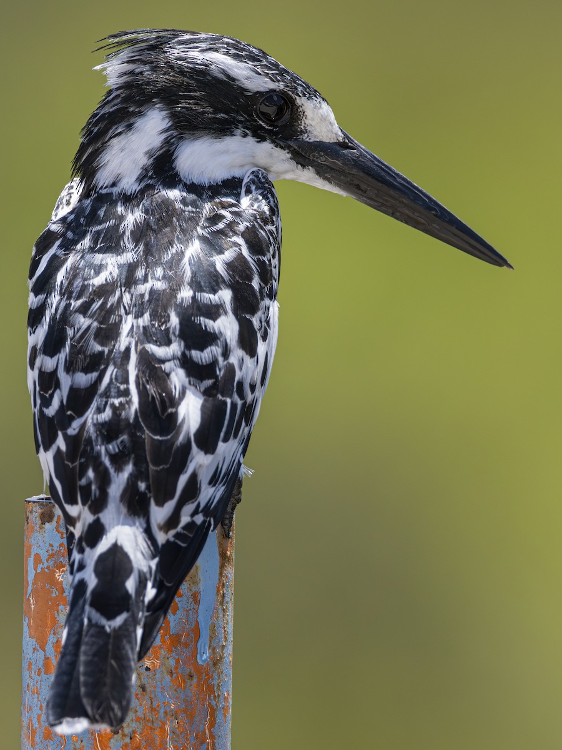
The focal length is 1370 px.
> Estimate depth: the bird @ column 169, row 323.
approximately 33.7 cm
